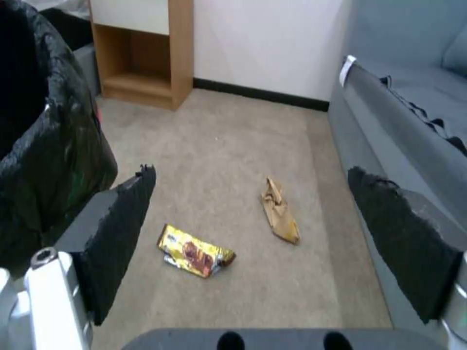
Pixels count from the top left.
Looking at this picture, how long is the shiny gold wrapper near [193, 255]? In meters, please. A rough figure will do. approximately 0.18 m
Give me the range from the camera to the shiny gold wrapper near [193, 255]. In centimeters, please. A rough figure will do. approximately 60 cm
